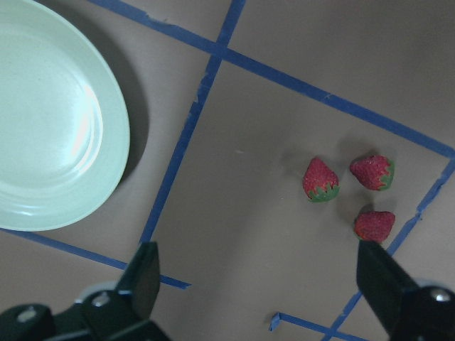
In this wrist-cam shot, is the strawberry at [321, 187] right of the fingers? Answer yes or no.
yes

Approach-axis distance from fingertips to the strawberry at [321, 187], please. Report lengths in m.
The strawberry at [321, 187]: 0.128 m.

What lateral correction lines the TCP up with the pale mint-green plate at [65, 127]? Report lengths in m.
Just about 0.160 m to the left.

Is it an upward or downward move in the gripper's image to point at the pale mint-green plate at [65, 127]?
Up, as the camera sees it.

